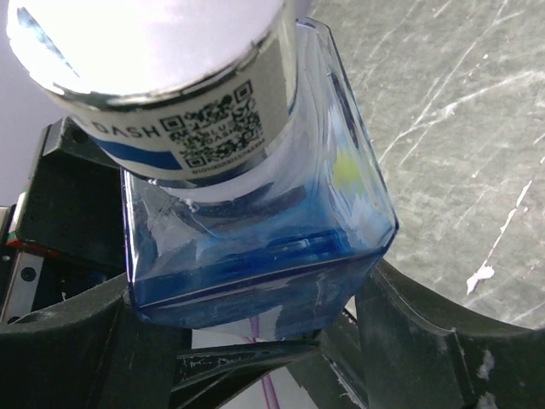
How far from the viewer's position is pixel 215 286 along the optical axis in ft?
0.256

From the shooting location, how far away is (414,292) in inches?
3.57

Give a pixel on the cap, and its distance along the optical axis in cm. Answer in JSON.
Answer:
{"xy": [149, 51], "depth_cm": 5.0}

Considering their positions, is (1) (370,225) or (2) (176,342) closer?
(1) (370,225)

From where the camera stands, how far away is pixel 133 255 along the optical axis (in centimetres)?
8.2

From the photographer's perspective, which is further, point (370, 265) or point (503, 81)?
point (503, 81)

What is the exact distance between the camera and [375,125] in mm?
479

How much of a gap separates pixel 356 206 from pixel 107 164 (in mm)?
135

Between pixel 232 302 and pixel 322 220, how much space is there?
0.096ft

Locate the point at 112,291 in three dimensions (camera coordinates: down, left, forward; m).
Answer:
(0.021, 0.039, 0.092)

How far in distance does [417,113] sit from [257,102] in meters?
0.416

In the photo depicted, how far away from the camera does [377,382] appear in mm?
102

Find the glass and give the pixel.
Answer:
[260, 247]

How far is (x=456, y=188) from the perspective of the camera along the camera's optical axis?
0.366 m

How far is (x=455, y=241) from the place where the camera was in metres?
0.356

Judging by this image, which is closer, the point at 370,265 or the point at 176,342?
the point at 370,265

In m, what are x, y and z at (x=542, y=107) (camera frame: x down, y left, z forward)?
(-0.086, -0.239, 0.314)

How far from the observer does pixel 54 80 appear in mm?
51

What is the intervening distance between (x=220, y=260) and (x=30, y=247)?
0.399 feet
